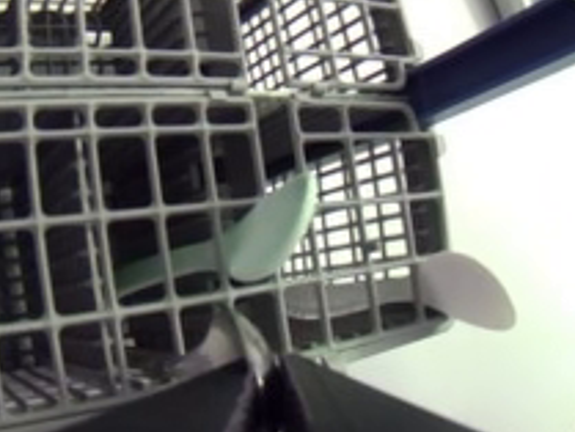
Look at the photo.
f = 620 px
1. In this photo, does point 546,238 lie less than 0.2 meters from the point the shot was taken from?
No
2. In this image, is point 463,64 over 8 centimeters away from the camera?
Yes
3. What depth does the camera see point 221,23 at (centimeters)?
17.1 centimeters or so.
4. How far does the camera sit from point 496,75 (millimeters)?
Estimated at 171 millimeters.
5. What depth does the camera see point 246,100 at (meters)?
Somewhere near 0.165 meters.
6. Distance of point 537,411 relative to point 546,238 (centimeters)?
Approximately 12.6 centimeters.
